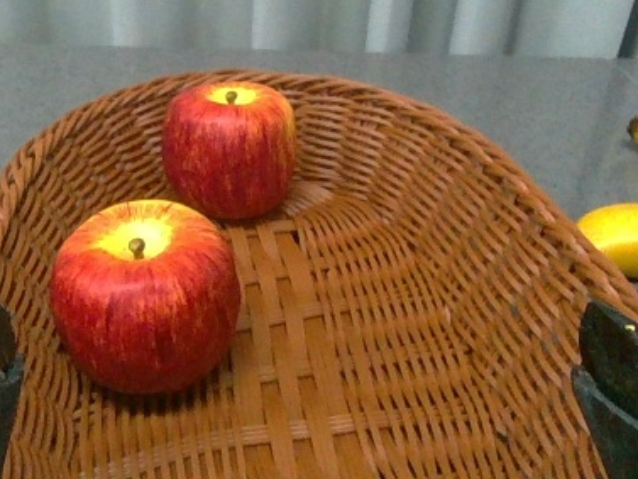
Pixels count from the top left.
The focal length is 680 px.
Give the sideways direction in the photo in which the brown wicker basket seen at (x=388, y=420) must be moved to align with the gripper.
Left.

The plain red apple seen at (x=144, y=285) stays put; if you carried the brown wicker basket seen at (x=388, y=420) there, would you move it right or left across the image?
Left.

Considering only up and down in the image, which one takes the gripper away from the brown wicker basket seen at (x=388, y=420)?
Up.

